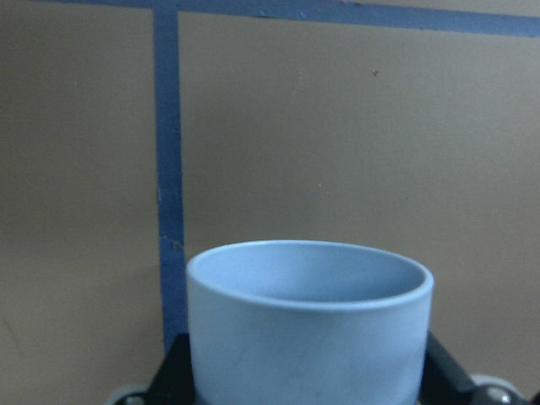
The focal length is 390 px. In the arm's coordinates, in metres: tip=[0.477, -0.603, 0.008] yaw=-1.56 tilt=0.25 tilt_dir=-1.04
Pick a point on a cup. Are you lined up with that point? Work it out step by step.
Cup: at (300, 322)
Where the gripper would land: (291, 333)
Gap right in the picture ≈ -0.017 m (measured in the arm's xy plane; from this camera angle, the point appears right of the landing spot)
Gap up in the picture ≈ 0.026 m
Picture right, in the arm's axes = (cos(yaw), sin(yaw)) = (cos(-1.56), sin(-1.56)) = (0.011, -1.000)
Picture up, in the arm's axes = (-sin(yaw), cos(yaw)) = (1.000, 0.011)
Move = gap right · picture right + gap up · picture up = -0.017 · (0.011, -1.000) + 0.026 · (1.000, 0.011) = (0.026, 0.017) m
New position = tip + move = (0.477, -0.603) + (0.026, 0.017) = (0.503, -0.586) m
Distance to move = √(0.026² + 0.017²) = 0.031 m
Lined up (within 0.02 m)? 0.031 ≥ 0.02, so no
